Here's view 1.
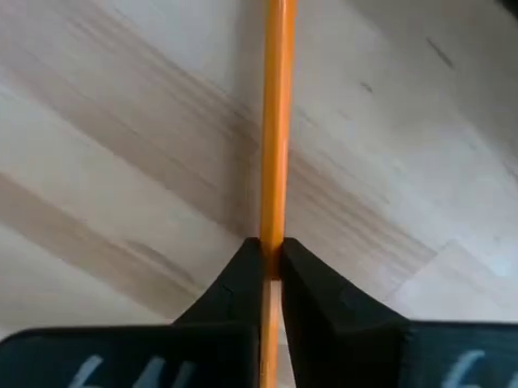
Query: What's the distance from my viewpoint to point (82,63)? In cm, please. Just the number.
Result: 9.3
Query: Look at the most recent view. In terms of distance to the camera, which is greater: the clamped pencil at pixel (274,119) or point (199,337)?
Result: clamped pencil at pixel (274,119)
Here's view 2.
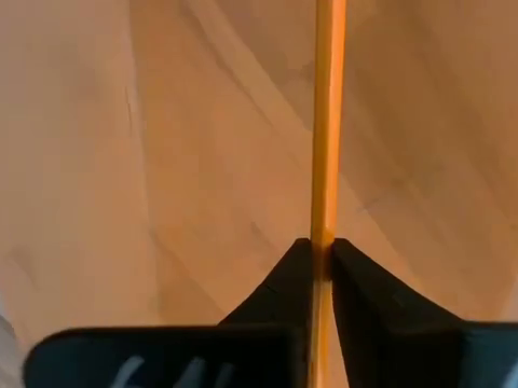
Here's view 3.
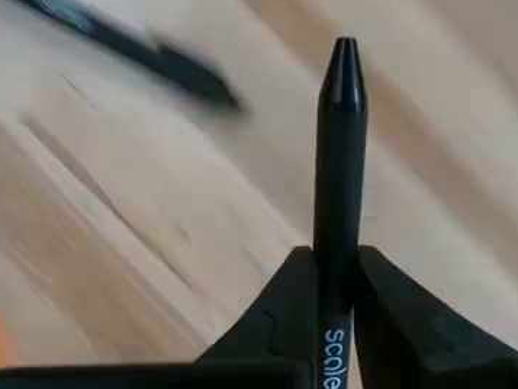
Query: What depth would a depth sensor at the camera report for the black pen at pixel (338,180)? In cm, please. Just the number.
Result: 8.7
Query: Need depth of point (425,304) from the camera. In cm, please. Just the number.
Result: 7.5
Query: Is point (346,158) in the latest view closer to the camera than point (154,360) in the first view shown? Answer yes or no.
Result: no
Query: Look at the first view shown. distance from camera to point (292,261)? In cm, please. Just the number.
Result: 8.8
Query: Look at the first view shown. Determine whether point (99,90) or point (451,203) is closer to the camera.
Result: point (99,90)
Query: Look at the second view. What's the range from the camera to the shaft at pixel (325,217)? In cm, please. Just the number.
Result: 9.8
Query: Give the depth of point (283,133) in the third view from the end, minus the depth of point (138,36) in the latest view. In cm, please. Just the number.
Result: -7.5
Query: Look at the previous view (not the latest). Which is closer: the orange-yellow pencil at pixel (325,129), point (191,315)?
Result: orange-yellow pencil at pixel (325,129)
